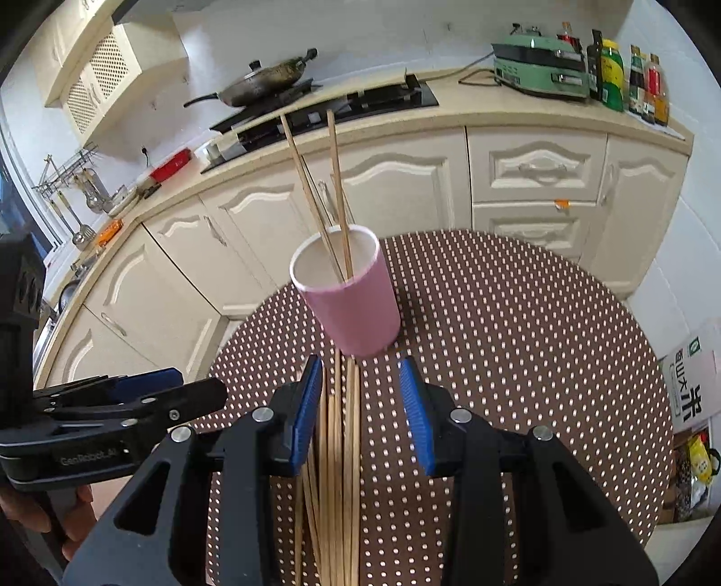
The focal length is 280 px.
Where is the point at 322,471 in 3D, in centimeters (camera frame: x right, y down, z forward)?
(-3.3, 15.8, 21.1)

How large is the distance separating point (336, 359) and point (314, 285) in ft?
0.27

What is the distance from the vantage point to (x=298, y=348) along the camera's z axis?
1.026 ft

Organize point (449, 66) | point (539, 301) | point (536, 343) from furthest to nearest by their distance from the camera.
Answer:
1. point (449, 66)
2. point (539, 301)
3. point (536, 343)

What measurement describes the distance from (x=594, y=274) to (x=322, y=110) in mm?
1060

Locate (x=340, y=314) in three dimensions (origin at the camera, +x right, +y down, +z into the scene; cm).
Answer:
(-1.5, 1.7, 22.9)

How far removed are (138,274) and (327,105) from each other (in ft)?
3.10

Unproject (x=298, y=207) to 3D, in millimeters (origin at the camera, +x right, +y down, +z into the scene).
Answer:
(-174, -248, 757)

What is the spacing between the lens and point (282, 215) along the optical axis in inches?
31.01

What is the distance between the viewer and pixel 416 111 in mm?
533

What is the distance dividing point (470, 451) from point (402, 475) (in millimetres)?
177

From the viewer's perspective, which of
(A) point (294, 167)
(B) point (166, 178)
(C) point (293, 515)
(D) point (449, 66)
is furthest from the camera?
(B) point (166, 178)

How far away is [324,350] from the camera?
30.2 cm

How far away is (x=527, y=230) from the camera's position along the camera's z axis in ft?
2.25

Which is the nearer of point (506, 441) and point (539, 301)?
point (506, 441)

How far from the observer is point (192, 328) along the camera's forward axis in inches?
45.07

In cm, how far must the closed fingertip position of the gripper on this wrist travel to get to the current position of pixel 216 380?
7.9

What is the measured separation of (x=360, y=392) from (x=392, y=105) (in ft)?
2.21

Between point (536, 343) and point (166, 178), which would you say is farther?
point (166, 178)

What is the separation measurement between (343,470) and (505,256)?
0.30 m

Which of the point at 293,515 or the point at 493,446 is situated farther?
the point at 293,515

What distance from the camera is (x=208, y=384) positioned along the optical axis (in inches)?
4.93

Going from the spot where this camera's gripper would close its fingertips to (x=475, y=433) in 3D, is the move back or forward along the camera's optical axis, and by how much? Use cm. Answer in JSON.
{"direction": "back", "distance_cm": 6.1}

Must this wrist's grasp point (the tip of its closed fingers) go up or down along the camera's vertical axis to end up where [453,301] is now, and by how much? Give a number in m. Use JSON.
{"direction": "up", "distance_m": 0.029}

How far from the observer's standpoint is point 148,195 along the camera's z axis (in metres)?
1.01

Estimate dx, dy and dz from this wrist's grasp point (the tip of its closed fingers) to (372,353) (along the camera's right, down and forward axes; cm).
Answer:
(1.2, 2.4, 15.1)

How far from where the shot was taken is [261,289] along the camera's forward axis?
1.11 meters
